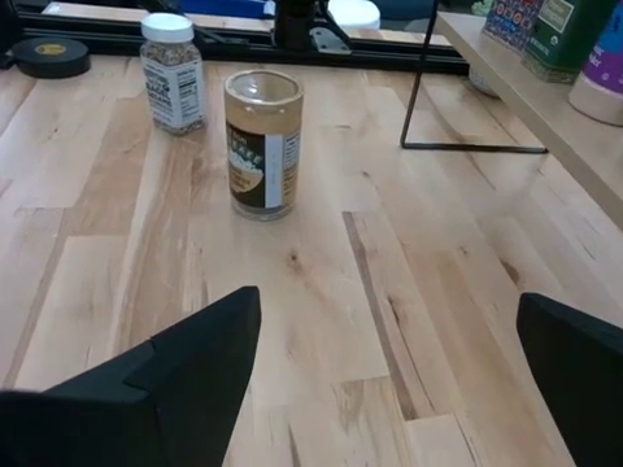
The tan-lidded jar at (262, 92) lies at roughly 32.3 centimeters from the camera.
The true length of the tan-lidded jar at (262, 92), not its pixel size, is 12.0 centimeters.
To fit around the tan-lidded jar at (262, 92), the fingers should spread 5.5 centimeters.
